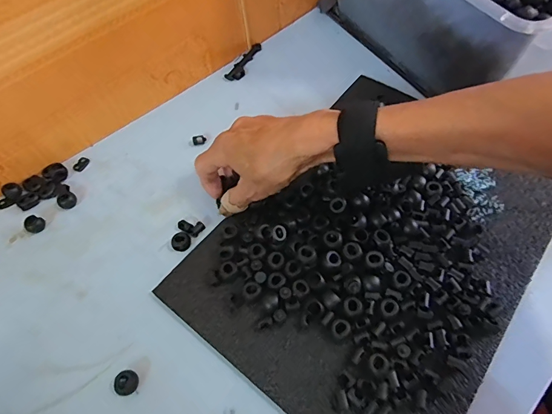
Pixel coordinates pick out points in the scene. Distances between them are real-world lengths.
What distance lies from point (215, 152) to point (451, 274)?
0.23m

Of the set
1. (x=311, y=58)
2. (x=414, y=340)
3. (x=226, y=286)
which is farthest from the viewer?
(x=311, y=58)

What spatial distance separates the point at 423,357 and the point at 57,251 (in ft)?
1.10

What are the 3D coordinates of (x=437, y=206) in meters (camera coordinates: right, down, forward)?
(0.147, -0.001, 0.345)

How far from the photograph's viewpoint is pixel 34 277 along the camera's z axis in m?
0.35

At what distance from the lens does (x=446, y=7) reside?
1.107ft

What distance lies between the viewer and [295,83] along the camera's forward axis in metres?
0.47

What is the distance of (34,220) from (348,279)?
30.7cm

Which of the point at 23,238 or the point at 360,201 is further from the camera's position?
the point at 23,238

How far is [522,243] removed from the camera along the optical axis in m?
0.33

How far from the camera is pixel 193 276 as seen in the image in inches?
13.05

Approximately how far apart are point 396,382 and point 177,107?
37.2 cm

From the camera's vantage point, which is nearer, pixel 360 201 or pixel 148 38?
pixel 360 201

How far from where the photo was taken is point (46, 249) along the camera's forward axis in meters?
0.36

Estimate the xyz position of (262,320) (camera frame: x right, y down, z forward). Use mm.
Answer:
(-11, 91, 303)

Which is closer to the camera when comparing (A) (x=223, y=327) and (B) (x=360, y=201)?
(A) (x=223, y=327)

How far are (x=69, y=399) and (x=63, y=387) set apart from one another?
1.1 centimetres

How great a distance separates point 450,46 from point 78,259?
16.44 inches

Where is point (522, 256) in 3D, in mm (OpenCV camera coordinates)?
(213, 43, 327)

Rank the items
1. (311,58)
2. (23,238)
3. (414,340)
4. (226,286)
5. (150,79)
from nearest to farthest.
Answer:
(414,340), (226,286), (23,238), (150,79), (311,58)

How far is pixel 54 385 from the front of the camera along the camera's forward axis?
0.29m

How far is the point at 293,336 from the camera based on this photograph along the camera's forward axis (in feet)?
0.97

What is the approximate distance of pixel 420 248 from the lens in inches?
12.84
